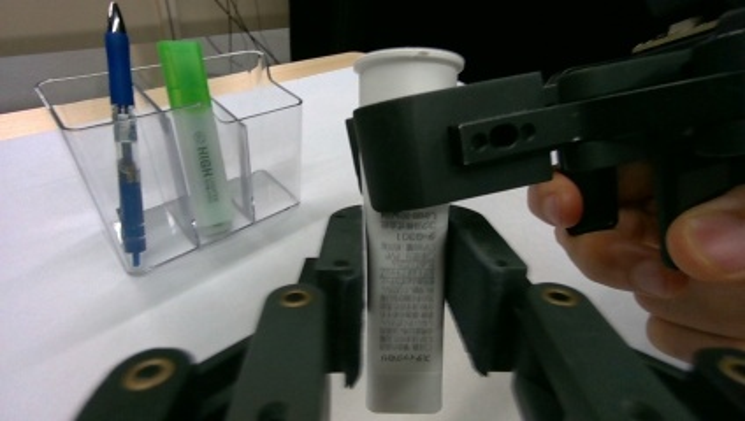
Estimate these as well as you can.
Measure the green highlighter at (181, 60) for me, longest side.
12.1 centimeters
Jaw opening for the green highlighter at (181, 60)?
2.1 centimeters
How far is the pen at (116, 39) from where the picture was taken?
20.6 centimeters
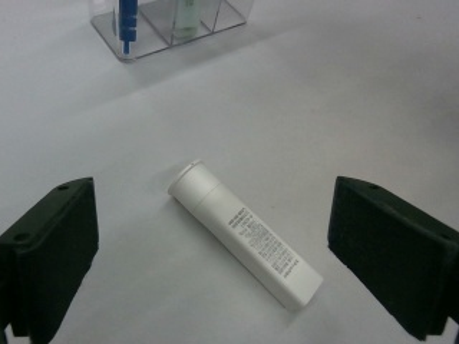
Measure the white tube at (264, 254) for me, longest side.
8.7 centimeters
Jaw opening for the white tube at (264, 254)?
2.2 centimeters
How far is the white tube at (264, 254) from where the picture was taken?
15.2 centimeters
